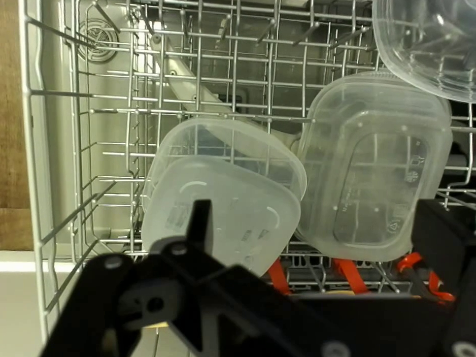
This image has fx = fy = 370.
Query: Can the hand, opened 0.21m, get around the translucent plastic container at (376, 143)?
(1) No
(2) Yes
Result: (2) Yes
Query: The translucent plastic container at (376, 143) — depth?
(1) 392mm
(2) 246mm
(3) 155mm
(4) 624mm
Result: (1) 392mm
